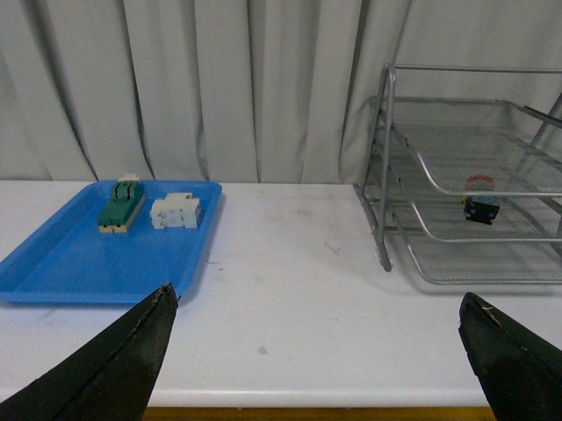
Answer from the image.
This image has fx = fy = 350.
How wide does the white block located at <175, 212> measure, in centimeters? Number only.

8.0

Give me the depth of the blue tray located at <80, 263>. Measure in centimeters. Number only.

51.6

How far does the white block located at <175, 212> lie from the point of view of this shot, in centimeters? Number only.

56.9

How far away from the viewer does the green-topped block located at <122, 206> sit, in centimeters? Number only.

58.9

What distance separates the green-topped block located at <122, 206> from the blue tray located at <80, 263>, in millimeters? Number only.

117

